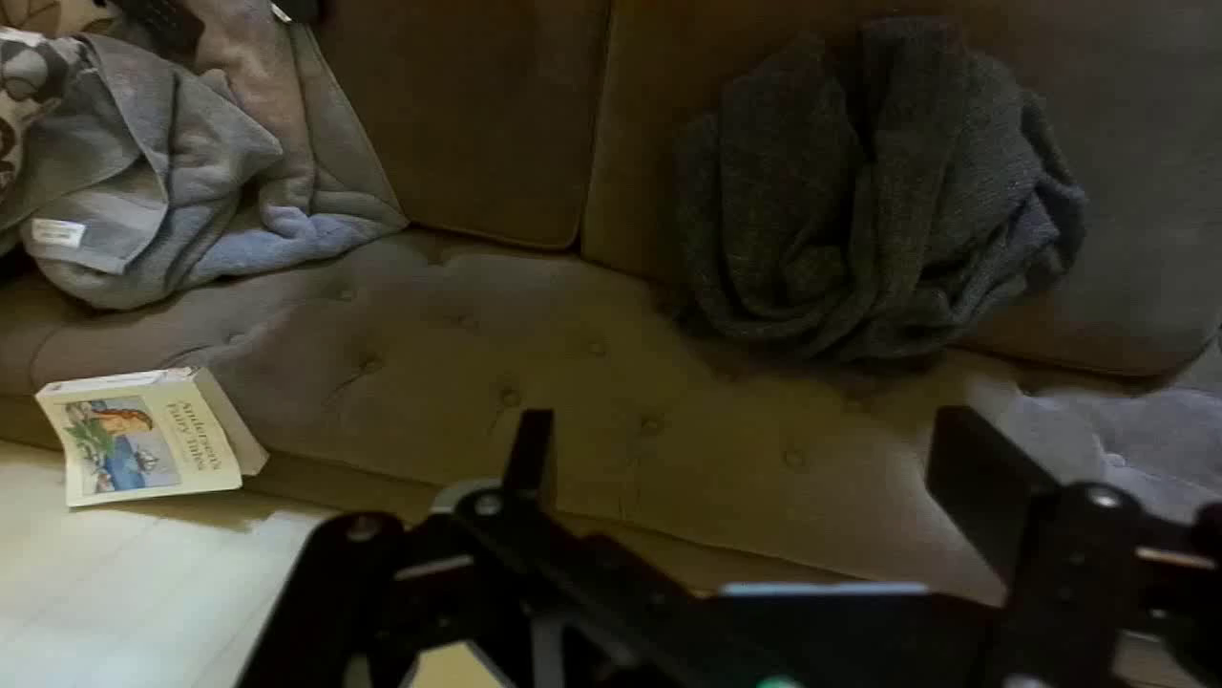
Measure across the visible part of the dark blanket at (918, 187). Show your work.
Physical span: about 40.7 cm
Endpoints: (672, 200), (1074, 180)
Span in the image = sqrt((1074 - 672)^2 + (200 - 180)^2) = 402 px
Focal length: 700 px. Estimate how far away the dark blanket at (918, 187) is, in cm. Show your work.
Distance from the camera = focal length * physical span / span in the image = 700 * 40.7 / 402 = 70.9 cm
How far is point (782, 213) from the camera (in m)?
0.717
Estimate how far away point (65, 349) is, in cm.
73.0
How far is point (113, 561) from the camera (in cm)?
68.2
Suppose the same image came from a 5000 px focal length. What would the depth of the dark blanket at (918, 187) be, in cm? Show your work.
Distance from the camera = focal length * physical span / span in the image = 5000 * 40.7 / 402 = 506.2 cm
